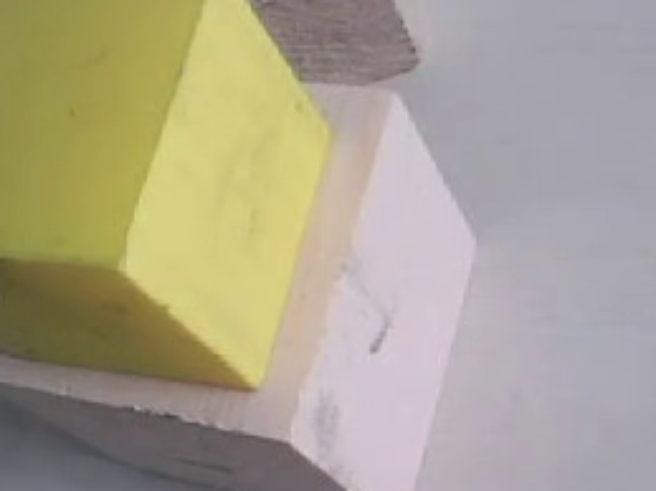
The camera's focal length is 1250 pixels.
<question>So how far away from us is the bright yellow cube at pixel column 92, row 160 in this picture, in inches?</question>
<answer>8.3 inches</answer>
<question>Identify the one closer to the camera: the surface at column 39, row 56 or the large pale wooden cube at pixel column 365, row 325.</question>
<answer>The surface at column 39, row 56</answer>
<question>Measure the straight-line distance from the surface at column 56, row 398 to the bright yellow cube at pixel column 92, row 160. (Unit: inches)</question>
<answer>3.2 inches</answer>
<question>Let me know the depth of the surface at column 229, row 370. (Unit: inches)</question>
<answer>9.5 inches</answer>
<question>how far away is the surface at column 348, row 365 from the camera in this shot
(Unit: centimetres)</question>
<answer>26.6 centimetres</answer>
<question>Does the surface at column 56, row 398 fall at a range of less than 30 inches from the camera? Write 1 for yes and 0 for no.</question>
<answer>1</answer>
